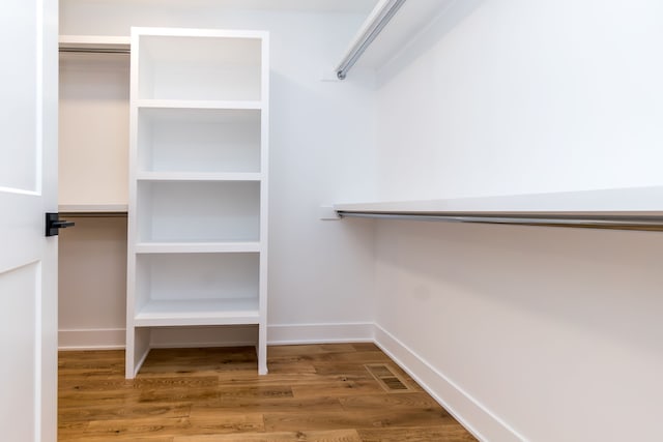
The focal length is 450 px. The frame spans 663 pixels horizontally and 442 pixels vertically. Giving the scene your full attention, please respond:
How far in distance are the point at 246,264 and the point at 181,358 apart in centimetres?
61

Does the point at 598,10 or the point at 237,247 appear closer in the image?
the point at 598,10

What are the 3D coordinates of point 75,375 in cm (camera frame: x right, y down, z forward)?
(-120, 72, 211)

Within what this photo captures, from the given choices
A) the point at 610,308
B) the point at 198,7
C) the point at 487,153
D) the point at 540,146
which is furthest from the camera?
the point at 198,7

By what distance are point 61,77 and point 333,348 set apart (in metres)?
2.13

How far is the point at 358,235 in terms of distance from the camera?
272 centimetres

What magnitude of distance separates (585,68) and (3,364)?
1.41 m

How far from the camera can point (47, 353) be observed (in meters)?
1.08

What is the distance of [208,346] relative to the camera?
260cm

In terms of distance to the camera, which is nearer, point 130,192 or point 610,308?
point 610,308

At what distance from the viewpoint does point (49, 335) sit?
110 cm

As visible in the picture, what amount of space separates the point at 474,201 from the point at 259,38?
5.13 feet

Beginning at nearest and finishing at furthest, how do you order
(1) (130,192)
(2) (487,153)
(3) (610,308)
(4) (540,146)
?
(3) (610,308), (4) (540,146), (2) (487,153), (1) (130,192)

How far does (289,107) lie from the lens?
8.67 ft

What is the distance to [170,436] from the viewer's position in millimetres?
1567

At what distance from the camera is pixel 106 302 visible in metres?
2.54

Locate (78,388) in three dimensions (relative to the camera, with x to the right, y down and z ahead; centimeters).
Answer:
(-110, 73, 196)

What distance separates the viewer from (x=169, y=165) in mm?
2541

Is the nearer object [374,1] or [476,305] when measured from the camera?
[476,305]

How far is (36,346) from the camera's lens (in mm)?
1027

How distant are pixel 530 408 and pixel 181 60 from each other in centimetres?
234

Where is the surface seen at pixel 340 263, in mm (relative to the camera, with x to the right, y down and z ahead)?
(53, 257, 2717)

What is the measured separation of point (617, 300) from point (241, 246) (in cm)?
160
